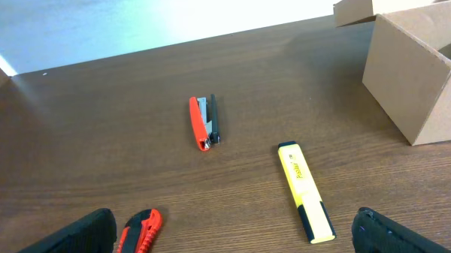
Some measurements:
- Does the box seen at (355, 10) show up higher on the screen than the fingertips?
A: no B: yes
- B
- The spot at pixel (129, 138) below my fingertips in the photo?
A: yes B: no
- B
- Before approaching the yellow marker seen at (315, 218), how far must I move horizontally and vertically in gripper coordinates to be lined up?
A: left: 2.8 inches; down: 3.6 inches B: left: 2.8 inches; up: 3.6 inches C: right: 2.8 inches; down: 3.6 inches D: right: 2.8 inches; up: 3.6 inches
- C
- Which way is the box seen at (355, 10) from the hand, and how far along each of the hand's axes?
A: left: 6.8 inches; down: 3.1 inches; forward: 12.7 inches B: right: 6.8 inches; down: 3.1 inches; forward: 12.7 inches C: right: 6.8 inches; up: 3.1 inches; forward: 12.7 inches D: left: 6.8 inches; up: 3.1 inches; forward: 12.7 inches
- C
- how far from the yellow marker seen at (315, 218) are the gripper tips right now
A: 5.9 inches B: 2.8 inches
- A
